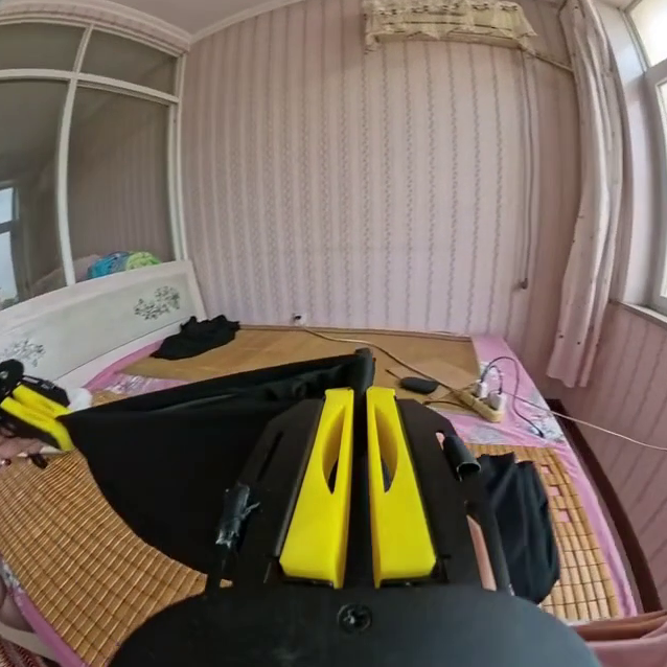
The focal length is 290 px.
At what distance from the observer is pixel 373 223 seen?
1615mm

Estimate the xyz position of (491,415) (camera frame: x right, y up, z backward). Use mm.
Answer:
(490, -240, -796)

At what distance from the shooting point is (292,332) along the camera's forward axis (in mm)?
1801

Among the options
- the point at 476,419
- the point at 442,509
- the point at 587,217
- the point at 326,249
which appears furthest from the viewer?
the point at 326,249

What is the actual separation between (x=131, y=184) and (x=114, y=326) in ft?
4.488

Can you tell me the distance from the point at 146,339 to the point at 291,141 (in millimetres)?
1477

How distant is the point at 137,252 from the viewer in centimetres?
177.7

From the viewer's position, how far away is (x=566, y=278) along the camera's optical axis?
113.7 cm

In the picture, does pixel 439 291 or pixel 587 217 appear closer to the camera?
pixel 587 217

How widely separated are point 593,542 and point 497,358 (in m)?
0.997

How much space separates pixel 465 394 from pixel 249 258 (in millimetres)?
1604

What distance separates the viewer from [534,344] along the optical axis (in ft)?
4.823

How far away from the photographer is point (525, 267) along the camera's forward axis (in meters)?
1.386

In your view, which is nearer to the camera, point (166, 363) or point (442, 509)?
point (442, 509)

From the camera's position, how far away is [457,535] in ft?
0.174

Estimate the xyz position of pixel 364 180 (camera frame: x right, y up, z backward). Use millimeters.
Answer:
(160, 866, -1552)

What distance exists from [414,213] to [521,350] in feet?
3.261

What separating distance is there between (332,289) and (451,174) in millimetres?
954

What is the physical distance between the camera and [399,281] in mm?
1668

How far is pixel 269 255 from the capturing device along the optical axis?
6.177 ft

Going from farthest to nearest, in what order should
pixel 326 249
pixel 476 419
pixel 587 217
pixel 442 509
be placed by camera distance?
pixel 326 249, pixel 587 217, pixel 476 419, pixel 442 509

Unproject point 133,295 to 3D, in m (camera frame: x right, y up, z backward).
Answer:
(-1.233, 0.279, -1.593)

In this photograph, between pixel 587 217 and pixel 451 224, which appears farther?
pixel 451 224
